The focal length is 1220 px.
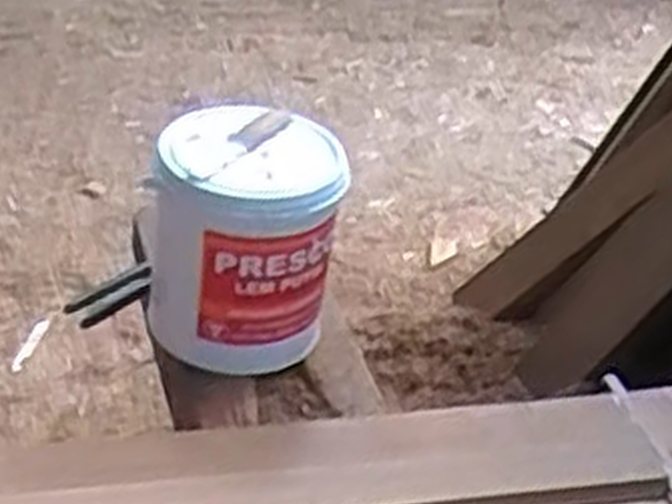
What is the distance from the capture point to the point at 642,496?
1086 millimetres

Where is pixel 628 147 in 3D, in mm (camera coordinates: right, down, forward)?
(514, -185, 2195)

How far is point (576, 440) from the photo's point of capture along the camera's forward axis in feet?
3.706

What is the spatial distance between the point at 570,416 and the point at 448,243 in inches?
67.84

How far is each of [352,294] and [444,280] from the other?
0.251 metres

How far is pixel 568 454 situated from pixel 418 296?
1.567 meters

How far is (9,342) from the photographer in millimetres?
2401

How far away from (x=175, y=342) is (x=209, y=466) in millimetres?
183

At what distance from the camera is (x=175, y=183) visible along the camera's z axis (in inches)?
45.30

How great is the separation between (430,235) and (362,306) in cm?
38.5

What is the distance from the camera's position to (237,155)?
118.1cm

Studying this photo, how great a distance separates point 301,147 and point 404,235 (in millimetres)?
1730

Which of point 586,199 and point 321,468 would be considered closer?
point 321,468

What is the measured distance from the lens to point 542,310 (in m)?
2.270

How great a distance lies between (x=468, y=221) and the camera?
2.952 meters

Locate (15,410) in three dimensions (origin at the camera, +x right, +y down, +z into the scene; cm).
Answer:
(-59.7, 29.5, 223.2)

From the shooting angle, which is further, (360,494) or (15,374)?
(15,374)

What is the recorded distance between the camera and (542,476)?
1.089 meters

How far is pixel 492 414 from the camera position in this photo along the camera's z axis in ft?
3.782

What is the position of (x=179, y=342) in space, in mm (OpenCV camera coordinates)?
(-154, 89, 1188)
